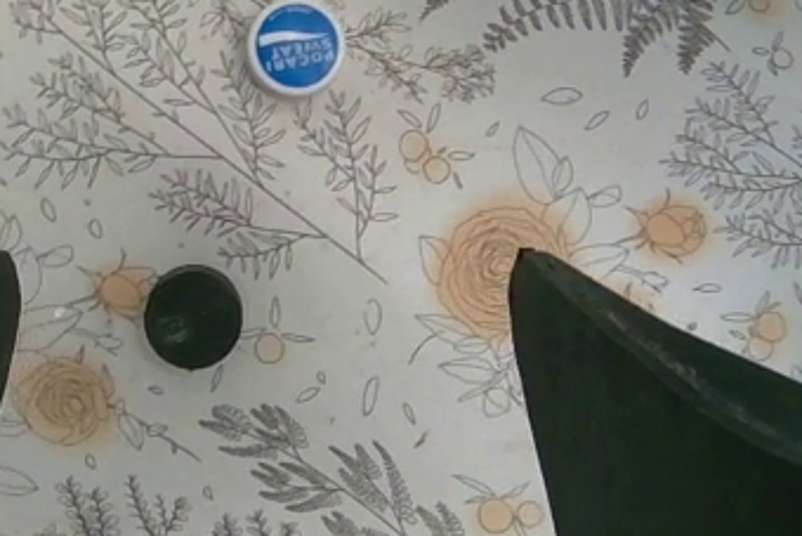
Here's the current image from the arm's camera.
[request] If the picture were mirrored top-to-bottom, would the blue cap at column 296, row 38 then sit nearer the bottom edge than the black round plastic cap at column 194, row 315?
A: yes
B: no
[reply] A: yes
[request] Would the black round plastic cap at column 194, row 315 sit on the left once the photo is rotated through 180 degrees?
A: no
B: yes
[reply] A: no
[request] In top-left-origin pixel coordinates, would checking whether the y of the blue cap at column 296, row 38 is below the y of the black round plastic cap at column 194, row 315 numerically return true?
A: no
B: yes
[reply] B: yes
